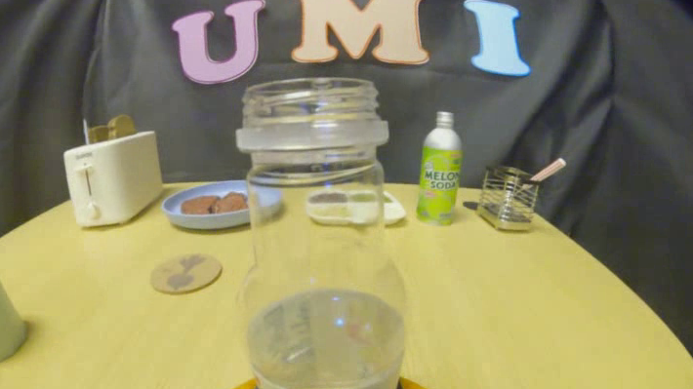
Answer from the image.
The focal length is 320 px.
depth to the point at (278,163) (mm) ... 81
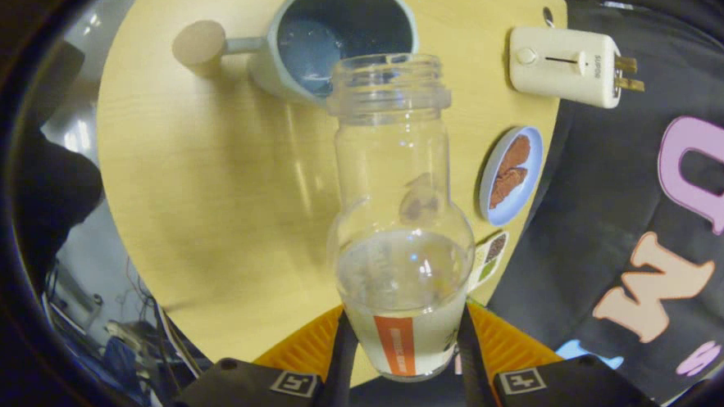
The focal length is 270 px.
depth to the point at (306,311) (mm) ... 346
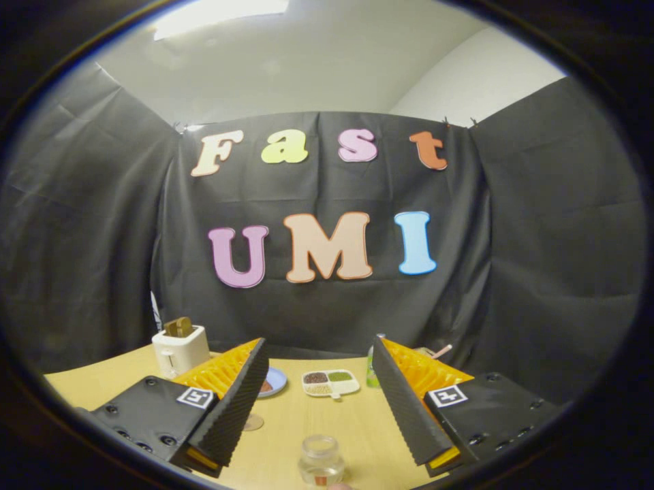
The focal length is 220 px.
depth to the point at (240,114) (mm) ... 1758
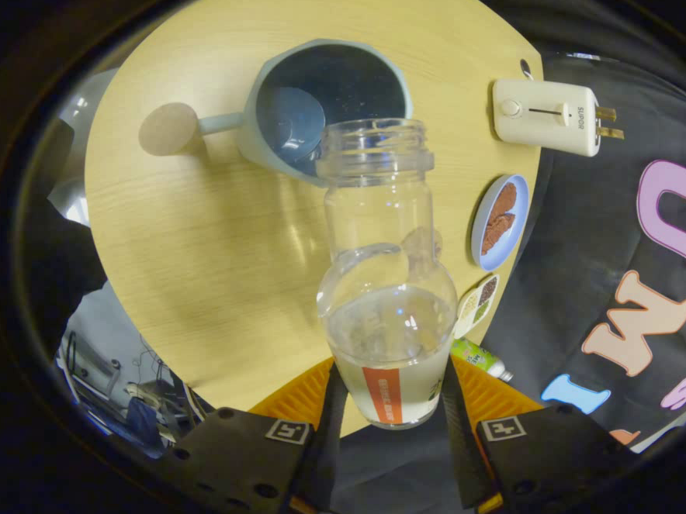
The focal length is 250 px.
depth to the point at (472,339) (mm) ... 678
